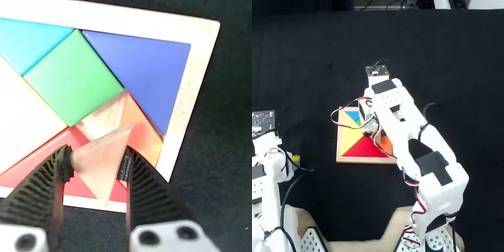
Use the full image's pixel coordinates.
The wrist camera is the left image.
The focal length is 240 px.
The square wooden tray located at (202, 68) appears at a camera distance of 118 mm.
The pale small triangle located at (99, 176) appears at a camera distance of 113 mm.
The spot at pixel (142, 201) appears at a camera distance of 92 mm.
The spot at pixel (13, 33) appears at a camera distance of 107 mm.
The spot at pixel (198, 205) appears at a camera distance of 171 mm.
The spot at pixel (194, 145) appears at a camera distance of 146 mm.
